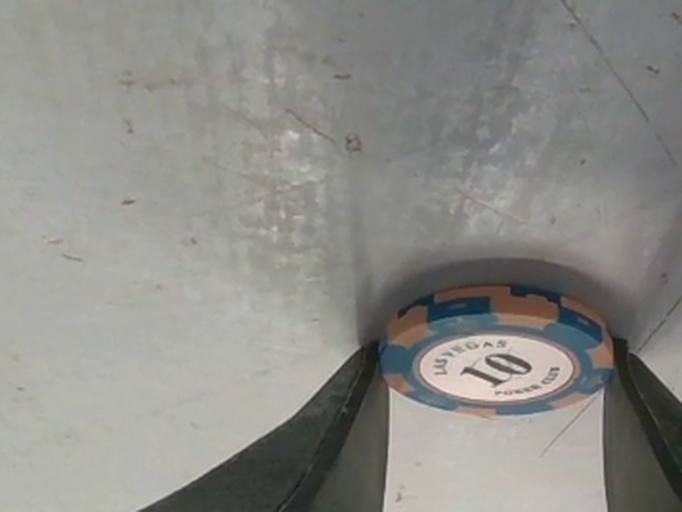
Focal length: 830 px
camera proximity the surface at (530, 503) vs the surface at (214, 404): the surface at (214, 404)
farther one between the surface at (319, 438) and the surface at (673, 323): the surface at (673, 323)
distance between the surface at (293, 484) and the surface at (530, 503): 148 mm
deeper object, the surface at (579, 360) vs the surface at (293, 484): the surface at (579, 360)
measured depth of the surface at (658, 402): 105 mm
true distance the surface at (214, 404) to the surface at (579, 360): 80 mm
